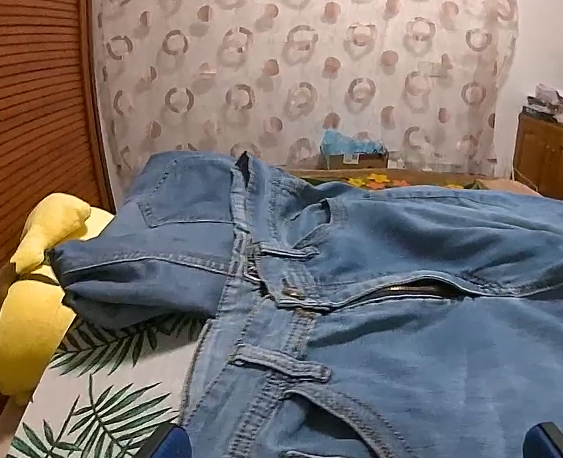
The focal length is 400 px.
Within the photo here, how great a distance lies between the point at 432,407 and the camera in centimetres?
17.8

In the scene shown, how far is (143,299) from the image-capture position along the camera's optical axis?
0.855 feet

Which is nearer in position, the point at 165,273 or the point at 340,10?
the point at 165,273

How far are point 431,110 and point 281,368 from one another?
6.908 ft

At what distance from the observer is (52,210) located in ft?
1.99

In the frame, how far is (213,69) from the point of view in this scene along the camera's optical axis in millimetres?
1961

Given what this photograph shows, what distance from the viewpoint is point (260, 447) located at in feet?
0.55

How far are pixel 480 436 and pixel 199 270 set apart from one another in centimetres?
21.8

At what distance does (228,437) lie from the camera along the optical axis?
0.17 metres

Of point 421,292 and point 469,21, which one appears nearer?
point 421,292

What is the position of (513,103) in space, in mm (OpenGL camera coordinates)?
(1273, 795, -1971)

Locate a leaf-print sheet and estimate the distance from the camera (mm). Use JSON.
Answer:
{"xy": [93, 432], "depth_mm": 204}

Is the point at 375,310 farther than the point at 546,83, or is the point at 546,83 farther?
the point at 546,83

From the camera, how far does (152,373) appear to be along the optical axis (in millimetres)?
248

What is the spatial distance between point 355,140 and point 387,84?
0.36m

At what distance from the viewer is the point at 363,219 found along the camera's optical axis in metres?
0.38

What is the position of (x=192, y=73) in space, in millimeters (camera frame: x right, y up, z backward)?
(-482, 822, -1962)

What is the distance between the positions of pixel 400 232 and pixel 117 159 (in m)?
2.09

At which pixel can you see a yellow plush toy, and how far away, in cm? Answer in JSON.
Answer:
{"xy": [28, 296], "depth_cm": 46.9}
